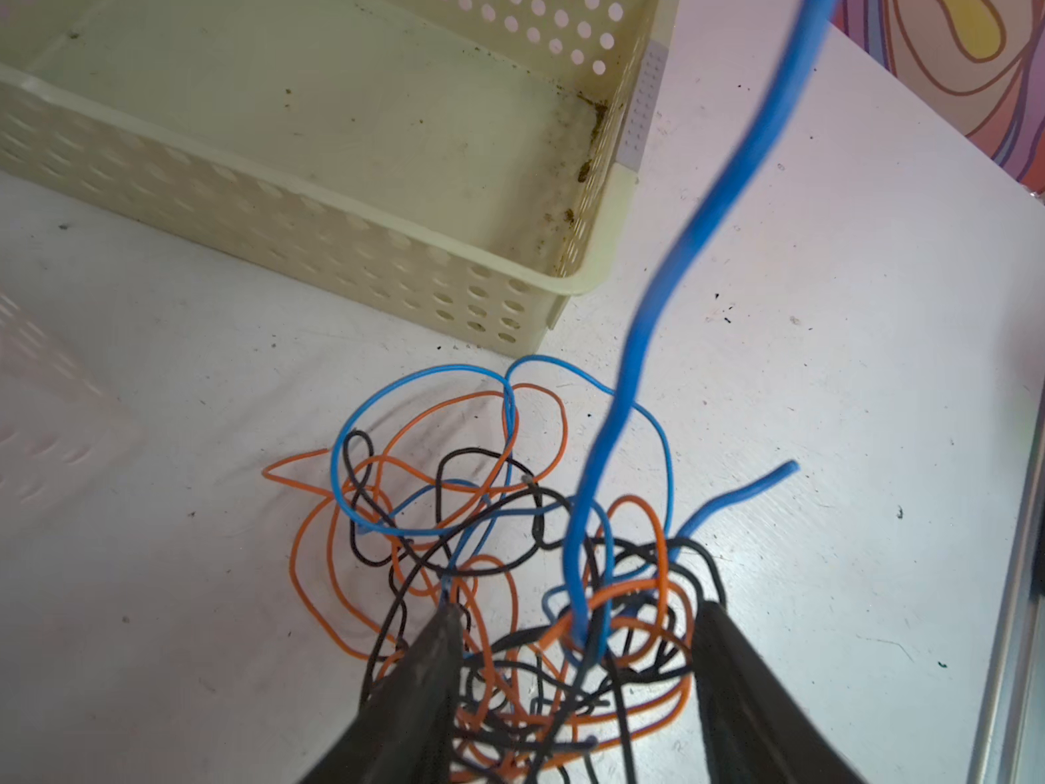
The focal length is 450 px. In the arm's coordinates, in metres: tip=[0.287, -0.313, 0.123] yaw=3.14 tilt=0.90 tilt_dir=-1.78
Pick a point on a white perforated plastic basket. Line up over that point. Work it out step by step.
White perforated plastic basket: at (395, 141)
Going straight down, the gripper lands at: (509, 610)
Error right in the picture ≈ -0.076 m
Error up in the picture ≈ 0.224 m
Picture right, in the arm's axes = (cos(yaw), sin(yaw)) = (cos(3.14), sin(3.14)) = (-1.000, 0.002)
Picture up, in the arm's axes = (-sin(yaw), cos(yaw)) = (-0.002, -1.000)
Move = error right × picture right + error up × picture up = -0.076 × (-1.000, 0.002) + 0.224 × (-0.002, -1.000) = (0.076, -0.224) m
New position = tip + move = (0.287, -0.313) + (0.076, -0.224) = (0.363, -0.537) m
Distance to move = √(0.076² + (-0.224)²) = 0.237 m
Lined up before the move (within 0.02 m)? 0.237 ≥ 0.02, so no
